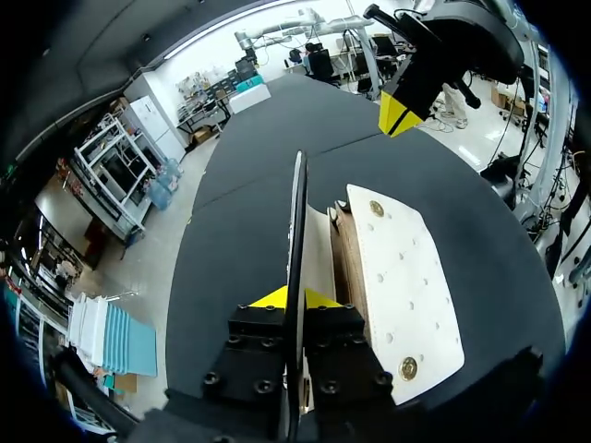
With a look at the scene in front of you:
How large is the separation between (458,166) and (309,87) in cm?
111.4

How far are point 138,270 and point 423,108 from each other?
9.677 feet

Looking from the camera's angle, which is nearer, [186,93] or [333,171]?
[333,171]

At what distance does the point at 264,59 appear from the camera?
383.8 cm

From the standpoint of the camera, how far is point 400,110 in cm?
13.7

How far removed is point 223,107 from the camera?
172.19 inches

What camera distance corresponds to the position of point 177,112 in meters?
4.18

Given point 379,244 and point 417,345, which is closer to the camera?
point 417,345

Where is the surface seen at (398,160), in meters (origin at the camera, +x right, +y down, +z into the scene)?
(0.218, -0.126, 0.360)

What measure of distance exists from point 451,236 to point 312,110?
0.70m

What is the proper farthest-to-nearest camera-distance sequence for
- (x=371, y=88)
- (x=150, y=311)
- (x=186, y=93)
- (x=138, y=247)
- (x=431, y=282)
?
1. (x=186, y=93)
2. (x=138, y=247)
3. (x=371, y=88)
4. (x=150, y=311)
5. (x=431, y=282)

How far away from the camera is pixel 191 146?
464.5 centimetres

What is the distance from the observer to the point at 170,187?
2827 millimetres

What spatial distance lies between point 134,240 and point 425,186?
379.6 centimetres

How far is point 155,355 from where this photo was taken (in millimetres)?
1004

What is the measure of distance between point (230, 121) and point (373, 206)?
1.28 metres

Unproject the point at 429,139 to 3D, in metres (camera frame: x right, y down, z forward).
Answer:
(0.329, -0.195, 0.367)

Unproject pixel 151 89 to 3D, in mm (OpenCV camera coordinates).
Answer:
(-3711, -3377, 3140)

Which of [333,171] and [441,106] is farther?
[441,106]

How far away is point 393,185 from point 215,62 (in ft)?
18.72

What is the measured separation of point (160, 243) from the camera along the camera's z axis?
208.8 cm

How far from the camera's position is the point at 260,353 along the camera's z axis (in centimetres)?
6.4

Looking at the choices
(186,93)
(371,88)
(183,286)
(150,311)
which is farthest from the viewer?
(186,93)
